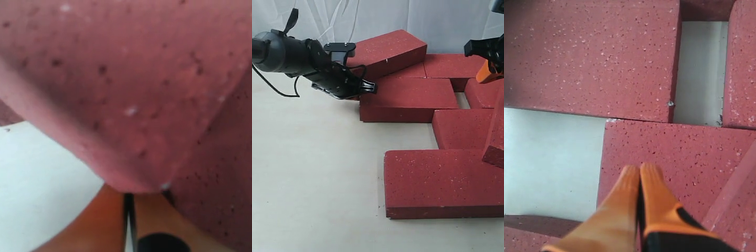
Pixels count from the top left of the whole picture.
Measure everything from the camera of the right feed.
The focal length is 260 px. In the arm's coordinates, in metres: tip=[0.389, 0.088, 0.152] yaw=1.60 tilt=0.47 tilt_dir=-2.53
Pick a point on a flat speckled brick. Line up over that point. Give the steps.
Flat speckled brick: at (684, 153)
Going straight down, the gripper lands at: (674, 154)
Offset right in the image ≈ 0.010 m
Offset up in the image ≈ 0.002 m
Image right, in the arm's axes = (cos(yaw), sin(yaw)) = (cos(1.60), sin(1.60)) = (-0.029, 1.000)
Image up, in the arm's axes = (-sin(yaw), cos(yaw)) = (-1.000, -0.029)
Move = offset right · image right + offset up · image up = 0.010 · (-0.029, 1.000) + 0.002 · (-1.000, -0.029) = (-0.002, 0.010) m
Target = tip + move = (0.389, 0.088) + (-0.002, 0.010) = (0.387, 0.098) m
Length of the move = √((-0.002)² + 0.010²) = 0.010 m
Lined up to begin with (within 0.02 m)? 0.010 < 0.02, so yes
